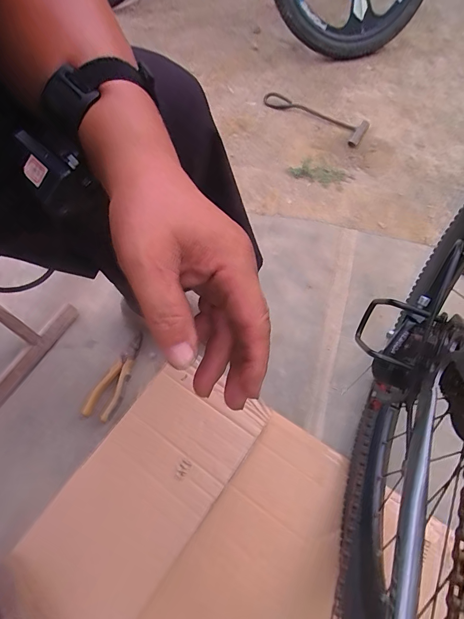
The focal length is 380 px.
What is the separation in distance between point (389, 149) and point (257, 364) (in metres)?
0.97

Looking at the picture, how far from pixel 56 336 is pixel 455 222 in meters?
0.69

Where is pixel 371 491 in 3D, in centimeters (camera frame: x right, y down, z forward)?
(18.6, 24.2, 50.8)

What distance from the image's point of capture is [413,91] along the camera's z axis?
1.13 meters

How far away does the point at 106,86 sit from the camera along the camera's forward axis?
0.780ft

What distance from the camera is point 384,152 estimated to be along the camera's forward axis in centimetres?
98.8

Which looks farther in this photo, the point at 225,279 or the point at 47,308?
the point at 47,308

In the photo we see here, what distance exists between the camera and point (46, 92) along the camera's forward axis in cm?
24.5

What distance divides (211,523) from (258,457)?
11.3cm

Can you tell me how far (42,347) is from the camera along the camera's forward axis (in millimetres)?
689

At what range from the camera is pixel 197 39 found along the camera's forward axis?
125.5 centimetres

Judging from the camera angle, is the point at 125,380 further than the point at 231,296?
Yes

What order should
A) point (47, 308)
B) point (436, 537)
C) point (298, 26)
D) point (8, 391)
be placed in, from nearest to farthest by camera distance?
point (436, 537) < point (8, 391) < point (47, 308) < point (298, 26)

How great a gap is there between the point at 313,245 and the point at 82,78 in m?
0.64

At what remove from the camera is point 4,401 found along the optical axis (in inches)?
25.19

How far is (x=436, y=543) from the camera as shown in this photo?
52.9 centimetres

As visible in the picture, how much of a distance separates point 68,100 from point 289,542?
1.869ft

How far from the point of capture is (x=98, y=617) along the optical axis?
0.46 metres

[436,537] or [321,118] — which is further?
[321,118]

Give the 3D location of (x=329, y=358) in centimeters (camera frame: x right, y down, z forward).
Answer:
(17.6, 8.9, 68.9)

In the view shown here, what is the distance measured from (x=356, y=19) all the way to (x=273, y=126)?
26.71 inches

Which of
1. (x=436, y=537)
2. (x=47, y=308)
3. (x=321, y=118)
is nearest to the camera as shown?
(x=436, y=537)

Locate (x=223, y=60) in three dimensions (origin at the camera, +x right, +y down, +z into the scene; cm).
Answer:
(-2.6, -76.2, 116.7)
